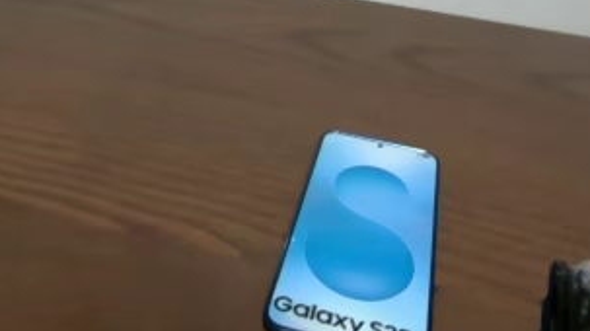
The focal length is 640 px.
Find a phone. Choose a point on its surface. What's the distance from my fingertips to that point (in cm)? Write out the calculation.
Where the fingertips would meet: at (244, 302), depth ≈ 9.5 cm
Phone: at (355, 275), depth ≈ 30.8 cm
Forward = object depth − fingertip depth = 30.8 − 9.5 = 21.3 cm
Right of the fingertips ≈ 5.2 cm
Down from the fingertips ≈ 6.2 cm
Distance = √(forward² + right² + down²) = √(21.3² + 5.2² + 6.2²) = 22.8 cm
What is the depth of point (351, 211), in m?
0.347
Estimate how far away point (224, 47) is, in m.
0.506
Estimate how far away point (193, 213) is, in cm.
34.6
